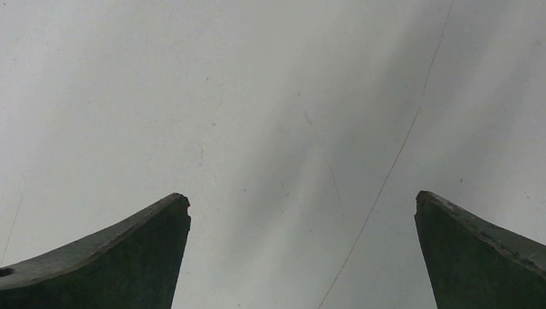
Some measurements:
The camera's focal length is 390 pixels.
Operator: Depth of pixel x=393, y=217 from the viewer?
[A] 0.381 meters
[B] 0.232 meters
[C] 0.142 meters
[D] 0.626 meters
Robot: [B] 0.232 meters
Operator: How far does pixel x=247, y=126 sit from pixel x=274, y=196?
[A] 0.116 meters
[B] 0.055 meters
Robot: [B] 0.055 meters
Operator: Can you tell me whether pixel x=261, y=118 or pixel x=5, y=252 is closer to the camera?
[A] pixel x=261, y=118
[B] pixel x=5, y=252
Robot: [A] pixel x=261, y=118
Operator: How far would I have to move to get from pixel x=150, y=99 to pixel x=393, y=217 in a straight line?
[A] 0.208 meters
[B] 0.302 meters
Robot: [A] 0.208 meters
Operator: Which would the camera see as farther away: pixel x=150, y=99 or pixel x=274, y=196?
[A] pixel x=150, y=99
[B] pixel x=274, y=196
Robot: [A] pixel x=150, y=99
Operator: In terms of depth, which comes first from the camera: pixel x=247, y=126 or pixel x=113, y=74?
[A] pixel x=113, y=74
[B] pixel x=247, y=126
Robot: [B] pixel x=247, y=126
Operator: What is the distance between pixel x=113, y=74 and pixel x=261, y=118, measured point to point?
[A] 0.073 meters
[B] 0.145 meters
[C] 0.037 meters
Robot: [B] 0.145 meters
